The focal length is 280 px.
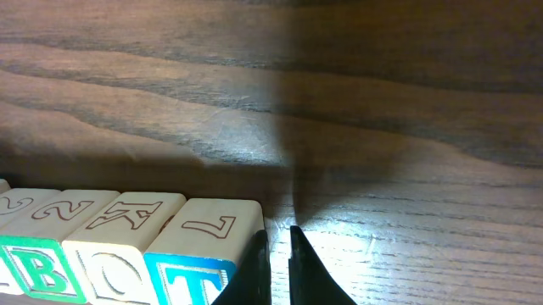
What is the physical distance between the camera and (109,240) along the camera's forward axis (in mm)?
85

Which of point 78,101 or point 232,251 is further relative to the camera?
point 78,101

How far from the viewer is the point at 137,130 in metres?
0.10

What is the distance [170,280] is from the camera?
3.30 inches

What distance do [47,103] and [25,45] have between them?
0.072 ft

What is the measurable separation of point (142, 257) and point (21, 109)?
8.8 cm

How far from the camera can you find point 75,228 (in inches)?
3.63

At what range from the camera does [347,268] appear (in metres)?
0.10

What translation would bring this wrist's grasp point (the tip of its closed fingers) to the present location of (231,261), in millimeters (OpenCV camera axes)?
(-10, -4, -18)

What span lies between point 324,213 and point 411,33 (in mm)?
62

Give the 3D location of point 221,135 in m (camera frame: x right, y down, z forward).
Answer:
(-0.016, -0.006, 0.097)

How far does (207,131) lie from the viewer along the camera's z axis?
98mm

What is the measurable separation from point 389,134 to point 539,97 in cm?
3.7

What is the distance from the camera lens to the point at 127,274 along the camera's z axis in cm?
8.7

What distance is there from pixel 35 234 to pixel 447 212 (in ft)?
0.45

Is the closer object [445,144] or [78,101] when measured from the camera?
[445,144]

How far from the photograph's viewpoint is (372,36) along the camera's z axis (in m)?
0.08

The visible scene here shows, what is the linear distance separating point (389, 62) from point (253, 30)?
0.04m

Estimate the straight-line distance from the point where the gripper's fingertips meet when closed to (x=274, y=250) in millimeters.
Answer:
16

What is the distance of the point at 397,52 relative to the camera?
7.6cm

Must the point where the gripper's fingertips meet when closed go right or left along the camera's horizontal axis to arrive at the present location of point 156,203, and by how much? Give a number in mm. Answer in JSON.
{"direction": "left", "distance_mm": 42}

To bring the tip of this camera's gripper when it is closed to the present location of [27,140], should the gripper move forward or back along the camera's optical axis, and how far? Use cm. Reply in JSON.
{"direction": "forward", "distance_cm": 2.5}

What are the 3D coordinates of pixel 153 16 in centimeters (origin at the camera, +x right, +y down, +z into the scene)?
(-3.7, -4.3, 8.7)

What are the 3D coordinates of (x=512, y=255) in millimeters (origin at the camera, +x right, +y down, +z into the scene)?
(79, 34, 88)
